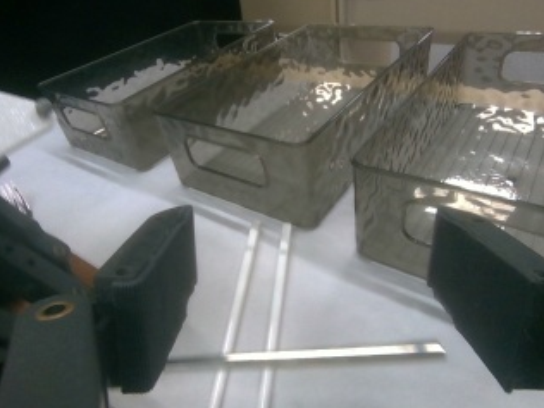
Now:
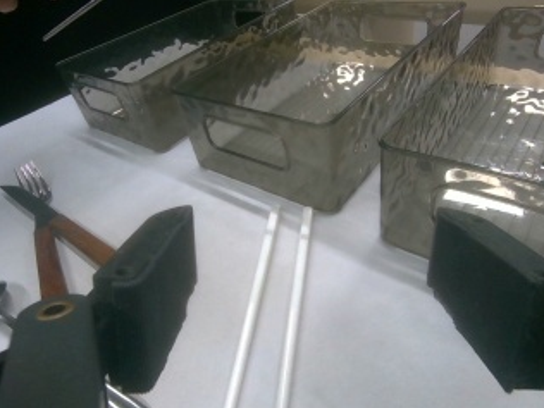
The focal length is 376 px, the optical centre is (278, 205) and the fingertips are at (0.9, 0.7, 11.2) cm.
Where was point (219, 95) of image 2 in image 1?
[200, 115]
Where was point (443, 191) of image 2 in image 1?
[412, 207]
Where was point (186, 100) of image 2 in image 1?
[168, 121]
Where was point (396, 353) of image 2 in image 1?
[372, 362]
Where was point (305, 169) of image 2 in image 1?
[283, 186]
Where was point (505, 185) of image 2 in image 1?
[469, 200]
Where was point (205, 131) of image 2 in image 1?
[186, 150]
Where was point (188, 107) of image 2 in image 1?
[169, 127]
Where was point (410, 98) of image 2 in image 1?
[384, 117]
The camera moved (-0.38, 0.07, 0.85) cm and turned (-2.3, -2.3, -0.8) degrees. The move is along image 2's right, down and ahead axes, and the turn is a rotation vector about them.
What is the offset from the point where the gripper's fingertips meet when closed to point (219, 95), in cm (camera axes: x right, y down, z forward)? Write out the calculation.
Same point in image 1: (200, 115)
Lens distortion: small
Corrected for the turn = (200, 115) rotated by (2.3, 2.3, 0.8) degrees = (216, 99)
Shift in y = 99 − 95 = 4 px, too small to triangulate
Estimated depth ≈ 35.0 cm
Right of the camera = (x − centre x) × depth / focal length = (219 − 278) × 35.0 / 376 = -5.5 cm
Down from the camera = (y − centre y) × depth / focal length = (95 − 205) × 35.0 / 376 = -10.2 cm
From the fingertips = (right, down, depth) − fingertips = (-5.5, -10.2, 35.0) − (0.9, 0.7, 11.2) = (-6.4, -10.9, 23.8) cm
Between the fingers? no
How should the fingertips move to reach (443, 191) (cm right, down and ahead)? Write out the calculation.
Same point in image 1: (412, 207)
Lens distortion: small
Corrected for the turn = (412, 207) rotated by (2.3, 2.3, 0.8) degrees = (429, 194)
Shift in x = 429 − 443 = -14 px
Pixels from centre = 429 − 278 = 151 px
Depth = (focal length × move right − pixels from centre × move ahead) / shift = (376 × (-0.38) − 151 × 0.85) / (-14) = (-142.88 − 128.35) / (-14) = -271.23 / (-14) = 19.4 cm
Right of the camera = (x − centre x) × depth / focal length = (443 − 278) × 19.4 / 376 = 8.5 cm
Down from the camera = (y − centre y) × depth / focal length = (191 − 205) × 19.4 / 376 = -0.7 cm
From the fingertips = (right, down, depth) − fingertips = (8.5, -0.7, 19.4) − (0.9, 0.7, 11.2) = (7.6, -1.4, 8.2) cm
Between the fingers? no
